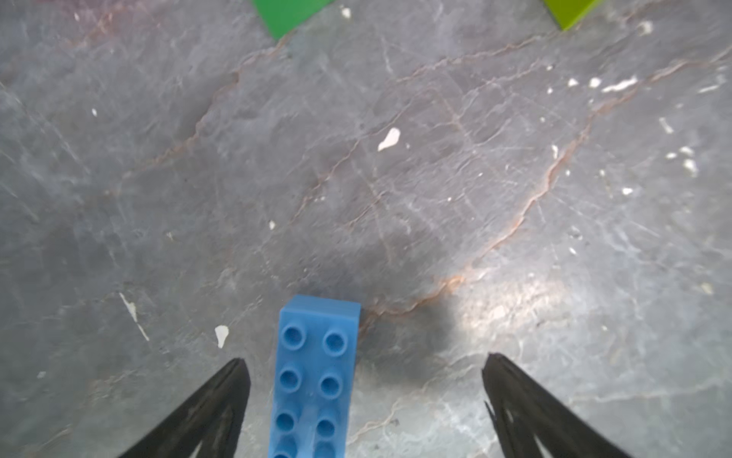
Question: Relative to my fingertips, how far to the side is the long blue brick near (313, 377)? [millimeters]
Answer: 20 mm left.

